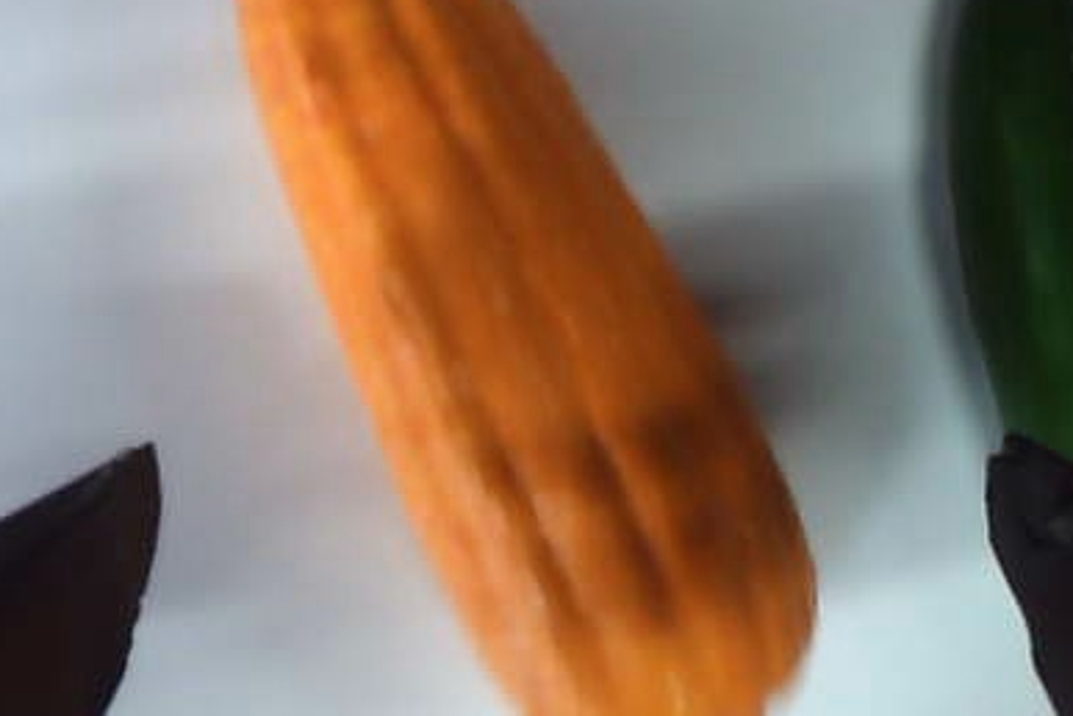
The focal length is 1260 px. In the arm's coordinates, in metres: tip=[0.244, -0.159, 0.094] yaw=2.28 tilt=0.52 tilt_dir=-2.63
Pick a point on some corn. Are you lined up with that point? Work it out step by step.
Corn: pixel (506, 312)
Spot straight below the gripper: (568, 478)
Error right in the picture ≈ -0.007 m
Error up in the picture ≈ 0.019 m
Picture right, in the arm's axes = (cos(yaw), sin(yaw)) = (cos(2.28), sin(2.28)) = (-0.651, 0.759)
Picture up, in the arm's axes = (-sin(yaw), cos(yaw)) = (-0.759, -0.651)
Move = error right × picture right + error up × picture up = -0.007 × (-0.651, 0.759) + 0.019 × (-0.759, -0.651) = (-0.010, -0.018) m
New position = tip + move = (0.244, -0.159) + (-0.010, -0.018) = (0.234, -0.177) m
Distance to move = √((-0.010)² + (-0.018)²) = 0.021 m
Lined up (within 0.02 m)? 0.021 ≥ 0.02, so no
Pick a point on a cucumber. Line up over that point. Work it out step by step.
Cucumber: pixel (1060, 201)
Spot straight below the gripper: (568, 478)
Error right in the picture ≈ 0.079 m
Error up in the picture ≈ 0.039 m
Picture right, in the arm's axes = (cos(yaw), sin(yaw)) = (cos(2.28), sin(2.28)) = (-0.651, 0.759)
Picture up, in the arm's axes = (-sin(yaw), cos(yaw)) = (-0.759, -0.651)
Move = error right × picture right + error up × picture up = 0.079 × (-0.651, 0.759) + 0.039 × (-0.759, -0.651) = (-0.081, 0.035) m
New position = tip + move = (0.244, -0.159) + (-0.081, 0.035) = (0.163, -0.124) m
Distance to move = √((-0.081)² + 0.035²) = 0.088 m
Lined up to begin with (within 0.02 m)? 0.088 ≥ 0.02, so no
